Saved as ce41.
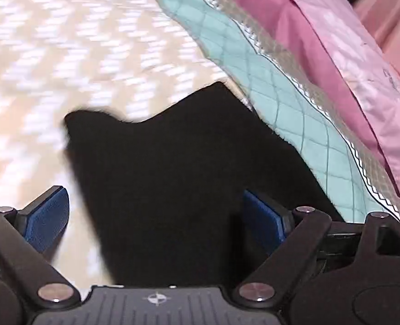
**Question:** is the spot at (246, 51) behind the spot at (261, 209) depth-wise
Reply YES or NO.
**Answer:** YES

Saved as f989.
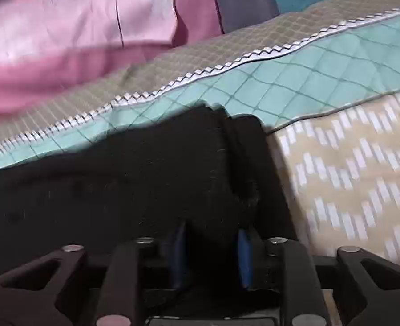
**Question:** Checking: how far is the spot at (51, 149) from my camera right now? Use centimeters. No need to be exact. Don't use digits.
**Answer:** thirty-three centimetres

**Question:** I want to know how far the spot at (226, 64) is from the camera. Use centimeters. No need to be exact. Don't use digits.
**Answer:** twenty-nine centimetres

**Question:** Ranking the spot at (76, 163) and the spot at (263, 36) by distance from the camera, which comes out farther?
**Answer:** the spot at (263, 36)

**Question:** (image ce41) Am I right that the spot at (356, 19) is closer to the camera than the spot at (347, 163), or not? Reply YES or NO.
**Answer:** NO

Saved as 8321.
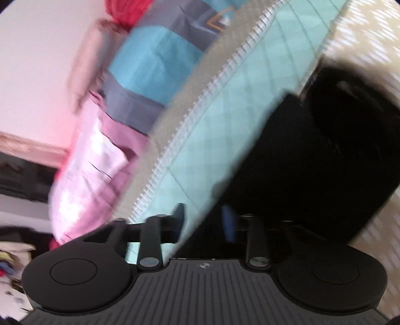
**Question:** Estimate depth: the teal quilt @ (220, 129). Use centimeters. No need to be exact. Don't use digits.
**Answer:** nineteen centimetres

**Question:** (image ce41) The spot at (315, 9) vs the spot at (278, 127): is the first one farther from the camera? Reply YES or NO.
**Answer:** YES

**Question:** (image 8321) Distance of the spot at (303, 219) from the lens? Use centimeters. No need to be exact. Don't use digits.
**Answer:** thirteen centimetres

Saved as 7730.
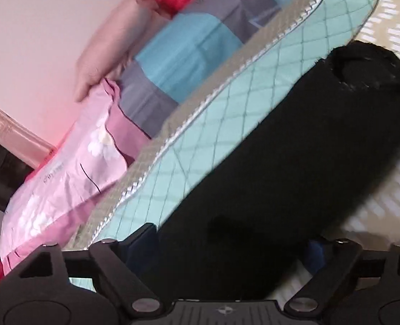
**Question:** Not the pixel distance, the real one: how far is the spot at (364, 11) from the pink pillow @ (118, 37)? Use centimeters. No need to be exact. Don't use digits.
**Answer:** eighty-nine centimetres

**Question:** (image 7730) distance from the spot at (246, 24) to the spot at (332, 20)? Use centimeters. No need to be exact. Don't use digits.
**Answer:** fifty-one centimetres

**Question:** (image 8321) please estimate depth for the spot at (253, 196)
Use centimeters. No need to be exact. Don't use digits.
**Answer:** sixteen centimetres

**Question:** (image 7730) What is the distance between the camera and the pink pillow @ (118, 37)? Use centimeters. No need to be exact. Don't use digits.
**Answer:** eighty-seven centimetres

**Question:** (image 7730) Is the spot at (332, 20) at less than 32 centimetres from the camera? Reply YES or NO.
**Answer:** YES

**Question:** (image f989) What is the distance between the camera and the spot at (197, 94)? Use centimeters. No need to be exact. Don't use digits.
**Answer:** twenty-eight centimetres

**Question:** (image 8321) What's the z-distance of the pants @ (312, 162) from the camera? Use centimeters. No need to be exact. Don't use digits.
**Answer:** thirteen centimetres

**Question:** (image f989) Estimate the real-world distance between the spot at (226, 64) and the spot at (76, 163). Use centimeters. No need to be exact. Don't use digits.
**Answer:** sixteen centimetres

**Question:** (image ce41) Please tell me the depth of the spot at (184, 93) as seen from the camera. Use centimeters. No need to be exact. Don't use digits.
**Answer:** twenty-four centimetres

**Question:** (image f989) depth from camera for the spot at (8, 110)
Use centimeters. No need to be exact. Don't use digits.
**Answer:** eighty-six centimetres

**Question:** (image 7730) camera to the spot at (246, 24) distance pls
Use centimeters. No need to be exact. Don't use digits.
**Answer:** sixty-five centimetres

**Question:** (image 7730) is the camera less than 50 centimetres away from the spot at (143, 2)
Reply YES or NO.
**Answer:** NO

